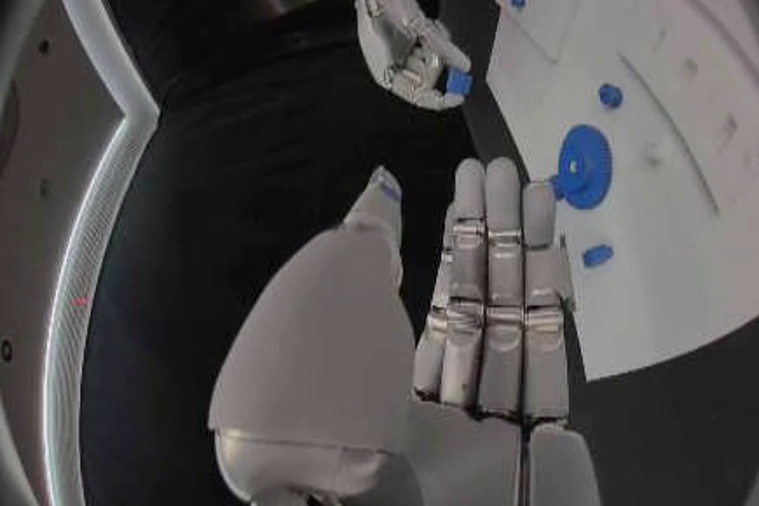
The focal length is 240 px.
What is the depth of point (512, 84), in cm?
27.1
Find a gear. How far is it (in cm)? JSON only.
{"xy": [585, 164], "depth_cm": 15.3}
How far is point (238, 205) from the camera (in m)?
0.731
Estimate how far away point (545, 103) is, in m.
0.211
